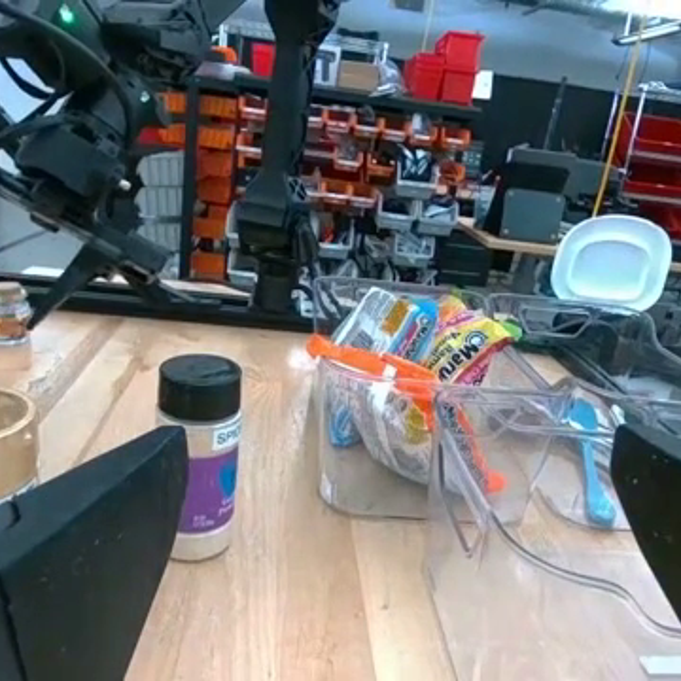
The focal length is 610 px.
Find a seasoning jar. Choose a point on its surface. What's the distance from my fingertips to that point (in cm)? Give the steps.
Where the fingertips would meet: at (401, 450), depth: about 10.9 cm
Seasoning jar: at (199, 377), depth: about 32.2 cm
Ahead = object depth - fingertip depth = 32.2 - 10.9 = 21.3 cm
Right of the fingertips: about -8.6 cm
Down from the fingertips: about -0.2 cm
Total distance = sqrt(ahead^2 + right^2 + down^2) = sqrt(21.3^2 + (-8.6)^2 + (-0.2)^2) = 23.0 cm
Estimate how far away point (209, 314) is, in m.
0.75
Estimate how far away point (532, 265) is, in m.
2.62
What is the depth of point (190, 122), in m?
2.71
